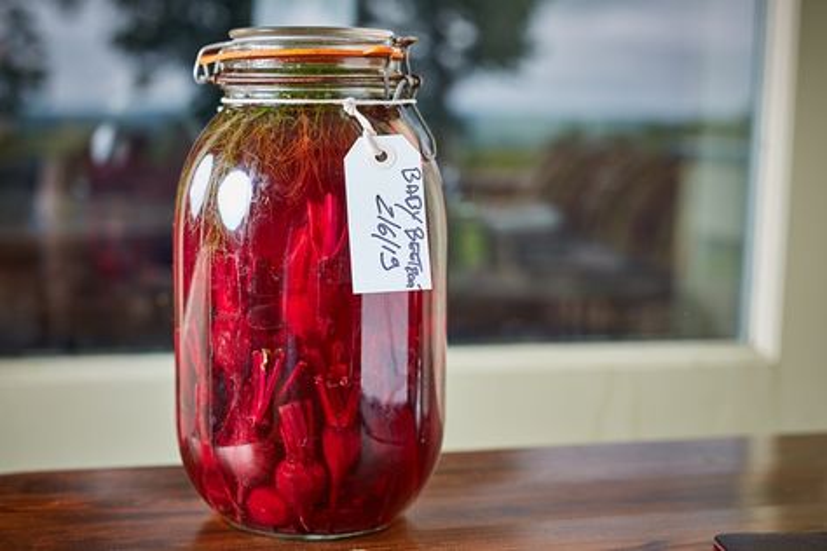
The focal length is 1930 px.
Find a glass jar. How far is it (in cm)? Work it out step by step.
Location: (290, 297)
Endpoints: (293, 28), (311, 537)
Size in the image = √((311 - 293)² + (537 - 28)²) = 509 px
Actual size ≈ 25.9 cm
Depth = focal length × actual size / size in the image = 1930 × 25.9 / 509 = 98.2 cm
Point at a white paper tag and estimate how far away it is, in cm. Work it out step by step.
Location: (386, 217)
Endpoints: (381, 136), (393, 290)
Size in the image = √((393 - 381)² + (290 - 136)²) = 154 px
Actual size ≈ 7.8 cm
Depth = focal length × actual size / size in the image = 1930 × 7.8 / 154 = 97.8 cm
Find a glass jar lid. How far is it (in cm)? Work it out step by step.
Location: (300, 47)
Endpoints: (198, 54), (414, 40)
Size in the image = √((414 - 198)² + (54 - 40)²) = 216 px
Actual size ≈ 11.0 cm
Depth = focal length × actual size / size in the image = 1930 × 11.0 / 216 = 98.3 cm
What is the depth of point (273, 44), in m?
0.98
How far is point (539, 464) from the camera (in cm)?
115.1
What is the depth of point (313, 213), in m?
0.96
